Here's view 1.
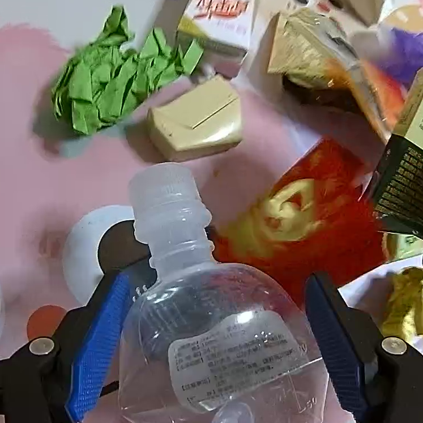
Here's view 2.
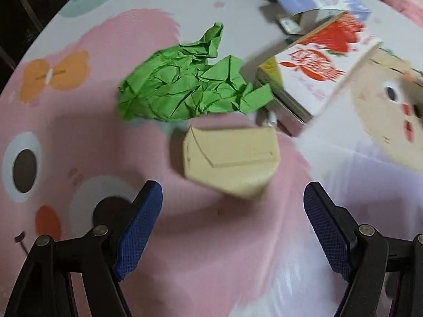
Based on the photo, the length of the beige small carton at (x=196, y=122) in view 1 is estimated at 0.06m.
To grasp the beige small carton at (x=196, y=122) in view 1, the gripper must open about 0.04m.
